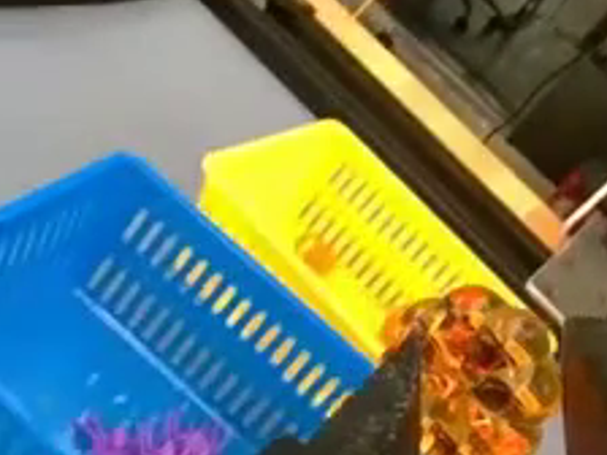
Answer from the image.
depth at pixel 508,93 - 3.481 m
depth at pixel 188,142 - 0.450 m
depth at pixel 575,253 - 0.575 m
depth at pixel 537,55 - 3.407 m
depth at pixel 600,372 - 0.084 m
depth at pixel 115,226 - 0.323 m
